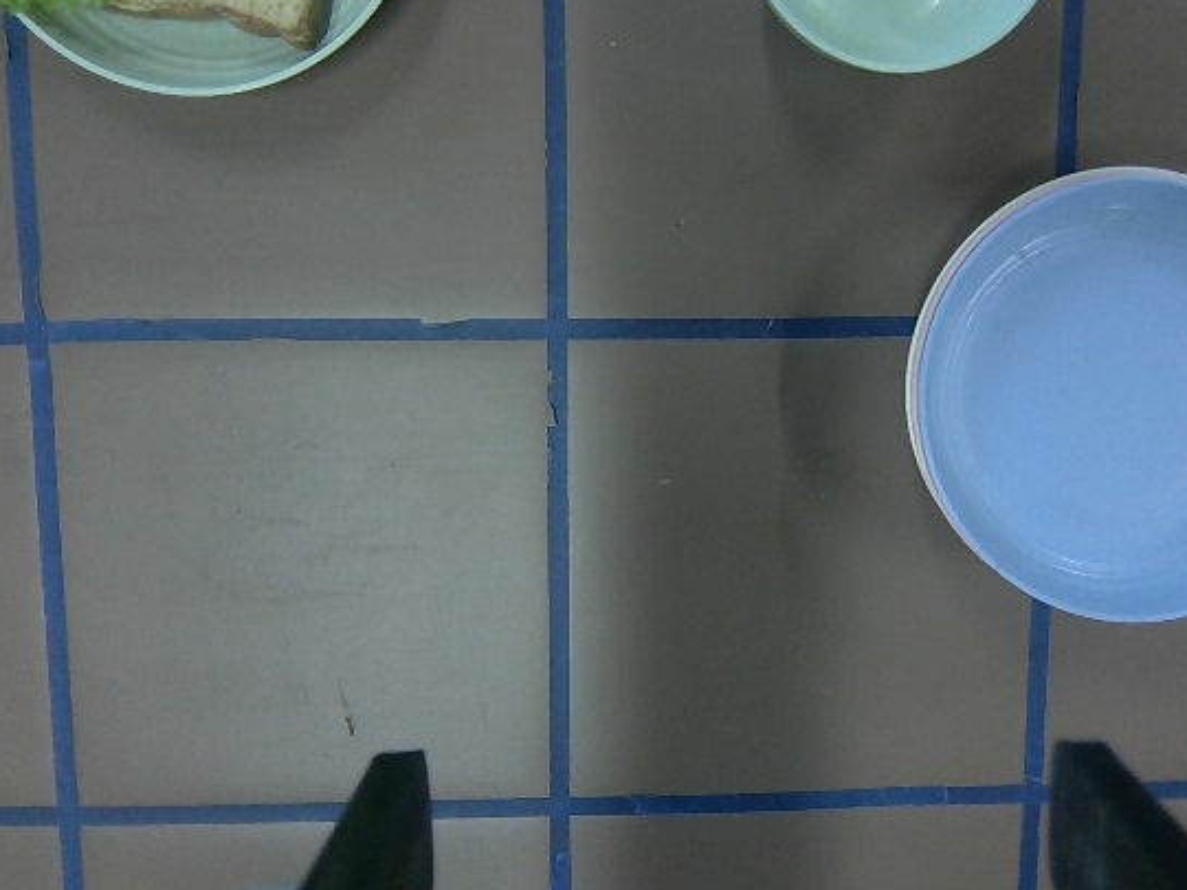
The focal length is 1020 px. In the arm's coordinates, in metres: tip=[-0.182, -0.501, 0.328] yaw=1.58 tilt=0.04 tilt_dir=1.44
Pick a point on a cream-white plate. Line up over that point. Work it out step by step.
Cream-white plate: pixel (176, 58)
Going straight down, the gripper lands at: (652, 445)
Error right in the image: about -0.209 m
Error up in the image: about 0.180 m
Image right, in the arm's axes = (cos(yaw), sin(yaw)) = (cos(1.58), sin(1.58)) = (-0.009, 1.000)
Image up, in the arm's axes = (-sin(yaw), cos(yaw)) = (-1.000, -0.009)
Move = error right * image right + error up * image up = -0.209 * (-0.009, 1.000) + 0.180 * (-1.000, -0.009) = (-0.178, -0.211) m
New position = tip + move = (-0.182, -0.501) + (-0.178, -0.211) = (-0.360, -0.712) m
Distance to move = sqrt((-0.178)^2 + (-0.211)^2) = 0.276 m
Lined up before moving (within 0.02 m)? 0.276 >= 0.02, so no
